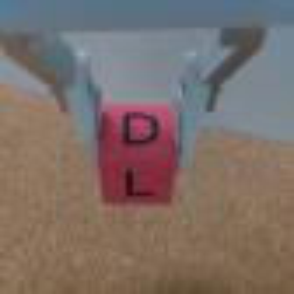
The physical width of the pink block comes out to 0.035 m.
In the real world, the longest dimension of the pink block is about 0.050 m.
